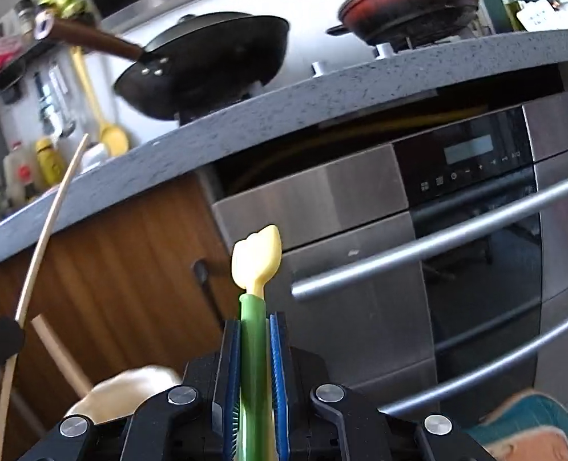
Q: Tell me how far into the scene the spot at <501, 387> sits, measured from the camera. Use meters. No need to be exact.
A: 0.44 m.
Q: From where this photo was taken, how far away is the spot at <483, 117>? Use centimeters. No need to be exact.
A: 35 cm.
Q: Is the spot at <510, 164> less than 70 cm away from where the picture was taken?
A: Yes.
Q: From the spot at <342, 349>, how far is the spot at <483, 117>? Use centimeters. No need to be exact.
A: 33 cm.
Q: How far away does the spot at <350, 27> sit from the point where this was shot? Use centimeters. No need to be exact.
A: 63 cm.
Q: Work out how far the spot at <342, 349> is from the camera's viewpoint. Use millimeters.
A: 413 mm.
